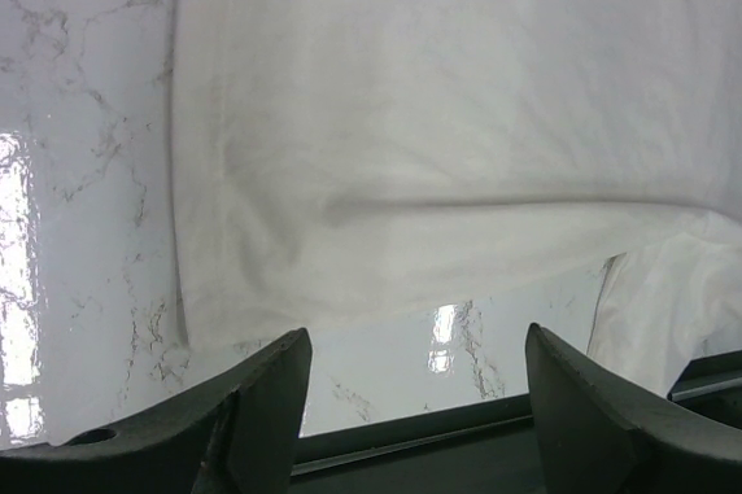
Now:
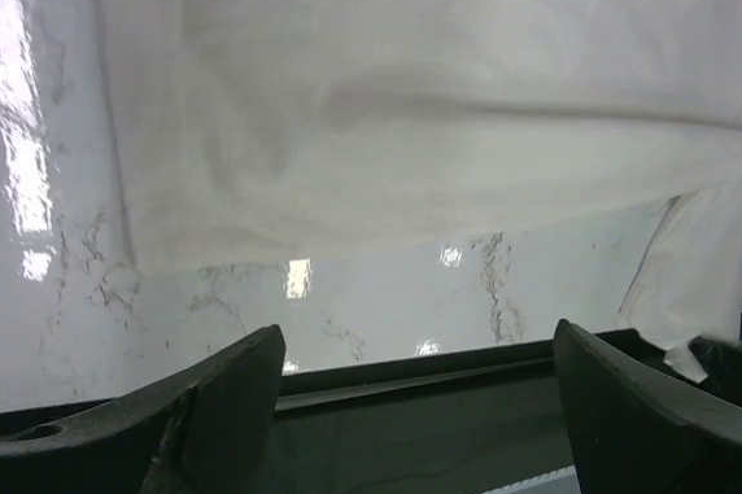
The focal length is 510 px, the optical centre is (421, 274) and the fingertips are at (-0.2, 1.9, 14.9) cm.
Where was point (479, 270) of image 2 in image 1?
[457, 333]
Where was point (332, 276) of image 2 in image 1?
[339, 346]
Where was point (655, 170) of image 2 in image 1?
[585, 239]
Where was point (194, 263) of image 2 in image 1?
[231, 339]
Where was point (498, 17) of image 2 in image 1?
[444, 139]
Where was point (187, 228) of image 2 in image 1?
[226, 311]
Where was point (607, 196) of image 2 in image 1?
[551, 263]
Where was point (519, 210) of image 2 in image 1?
[482, 280]
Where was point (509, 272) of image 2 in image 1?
[483, 334]
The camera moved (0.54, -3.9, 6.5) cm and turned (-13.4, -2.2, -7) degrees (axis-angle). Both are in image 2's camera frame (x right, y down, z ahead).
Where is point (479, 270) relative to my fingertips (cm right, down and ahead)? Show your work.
Same point in image 1: (457, 333)
Lens distortion: small
With the camera's turn undone = (457, 333) rotated by (13.4, 2.2, 7) degrees = (477, 219)
Parallax in y = 219 - 270 = -51 px
Pixels from centre = 219 - 274 = -55 px
Depth = (focal length * move down - pixels from centre * move ahead) / parallax = (510 * (-3.9) - (-55) * 6.5) / (-51) = (-1989 - (-357.5)) / (-51) = -1631.5 / (-51) = 32.0 cm
Right of the camera = (x - centre x) * depth / focal length = (479 - 421) * 32.0 / 510 = 3.6 cm
Down from the camera = (y - centre y) * depth / focal length = (270 - 274) * 32.0 / 510 = -0.3 cm
From the fingertips = (right, down, depth) - fingertips = (3.6, -0.3, 32.0) - (-0.2, 1.9, 14.9) = (3.8, -2.2, 17.1) cm
Between the fingers? no
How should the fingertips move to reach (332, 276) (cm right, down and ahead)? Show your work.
Same point in image 1: (339, 346)
Lens distortion: small
With the camera's turn undone = (339, 346) rotated by (13.4, 2.2, 7) degrees = (358, 217)
Parallax in y = 217 - 276 = -59 px
Pixels from centre = 217 - 274 = -57 px
Depth = (focal length * move down - pixels from centre * move ahead) / parallax = (510 * (-3.9) - (-57) * 6.5) / (-59) = (-1989 - (-370.5)) / (-59) = -1618.5 / (-59) = 27.4 cm
Right of the camera = (x - centre x) * depth / focal length = (332 - 421) * 27.4 / 510 = -4.8 cm
Down from the camera = (y - centre y) * depth / focal length = (276 - 274) * 27.4 / 510 = 0.1 cm
From the fingertips = (right, down, depth) - fingertips = (-4.8, 0.1, 27.4) - (-0.2, 1.9, 14.9) = (-4.6, -1.8, 12.5) cm
Between the fingers? no
